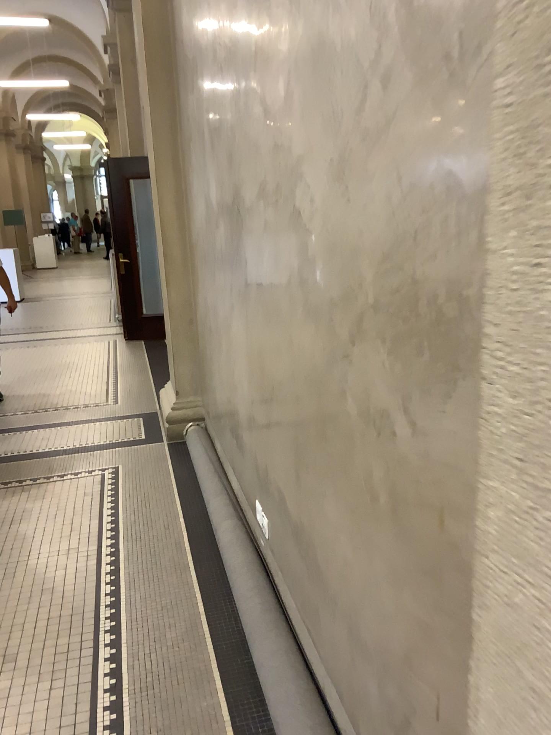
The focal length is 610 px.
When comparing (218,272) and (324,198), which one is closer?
(324,198)

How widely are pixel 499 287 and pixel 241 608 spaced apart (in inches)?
80.7

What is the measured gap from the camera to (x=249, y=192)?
2.10 m

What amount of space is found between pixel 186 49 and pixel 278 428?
2.13 m

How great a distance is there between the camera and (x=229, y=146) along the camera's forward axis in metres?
2.34

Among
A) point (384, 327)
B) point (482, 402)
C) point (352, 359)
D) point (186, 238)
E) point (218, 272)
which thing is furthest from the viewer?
point (186, 238)

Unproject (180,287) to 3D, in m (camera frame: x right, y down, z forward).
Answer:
(-0.66, -0.54, 4.22)

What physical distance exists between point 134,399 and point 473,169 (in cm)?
443

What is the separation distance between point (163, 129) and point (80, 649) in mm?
3114

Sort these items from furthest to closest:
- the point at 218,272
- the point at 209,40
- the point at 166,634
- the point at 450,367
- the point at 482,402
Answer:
1. the point at 218,272
2. the point at 209,40
3. the point at 166,634
4. the point at 450,367
5. the point at 482,402

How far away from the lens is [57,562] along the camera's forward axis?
2781mm

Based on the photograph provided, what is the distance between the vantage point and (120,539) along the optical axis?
295 centimetres

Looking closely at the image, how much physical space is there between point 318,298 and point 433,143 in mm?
639

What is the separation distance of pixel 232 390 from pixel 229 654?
3.66 ft

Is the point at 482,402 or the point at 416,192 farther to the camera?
the point at 416,192

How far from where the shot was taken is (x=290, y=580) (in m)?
2.12

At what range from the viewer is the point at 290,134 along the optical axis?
157 cm

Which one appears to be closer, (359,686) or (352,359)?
(352,359)

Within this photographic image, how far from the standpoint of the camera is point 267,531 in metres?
2.39

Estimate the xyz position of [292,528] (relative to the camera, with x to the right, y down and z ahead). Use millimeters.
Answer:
(52, 526, 1979)

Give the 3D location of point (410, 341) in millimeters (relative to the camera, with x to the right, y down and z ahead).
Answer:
(224, -40, 1026)

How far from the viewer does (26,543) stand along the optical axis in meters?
2.97

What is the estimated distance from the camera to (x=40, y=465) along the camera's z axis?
3.88 meters
